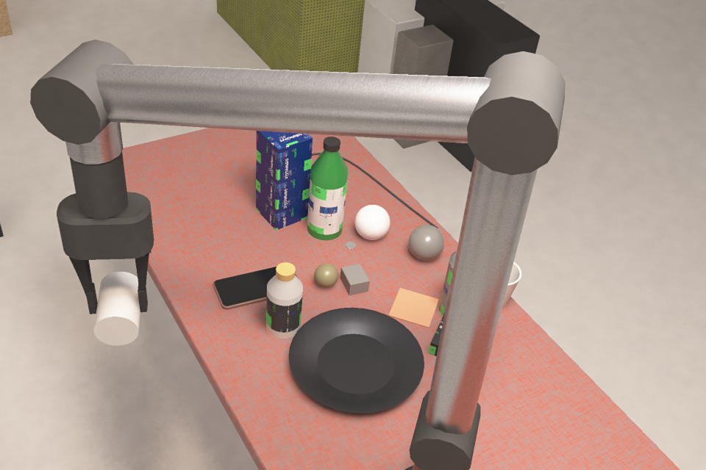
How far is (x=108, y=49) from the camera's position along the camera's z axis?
0.81 m

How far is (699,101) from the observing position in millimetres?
3597

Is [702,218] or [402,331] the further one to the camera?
[702,218]

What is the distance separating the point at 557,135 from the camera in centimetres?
64.7

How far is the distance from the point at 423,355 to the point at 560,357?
0.24m

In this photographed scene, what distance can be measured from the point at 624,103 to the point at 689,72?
52.7cm

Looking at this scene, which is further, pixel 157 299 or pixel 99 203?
pixel 157 299

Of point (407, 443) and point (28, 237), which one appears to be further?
point (28, 237)

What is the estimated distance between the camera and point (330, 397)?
1.22 metres

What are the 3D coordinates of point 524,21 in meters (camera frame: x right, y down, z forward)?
(0.874, -1.088, 4.066)

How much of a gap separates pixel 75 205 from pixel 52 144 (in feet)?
7.26

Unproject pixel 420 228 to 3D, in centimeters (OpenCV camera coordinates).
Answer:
(12.3, -1.3, 146.2)

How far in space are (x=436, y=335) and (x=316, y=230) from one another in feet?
1.07

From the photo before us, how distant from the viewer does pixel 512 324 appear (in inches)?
54.48

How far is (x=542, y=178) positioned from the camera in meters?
3.04

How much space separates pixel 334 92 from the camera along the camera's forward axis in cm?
70.5

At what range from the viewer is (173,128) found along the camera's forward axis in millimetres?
3086
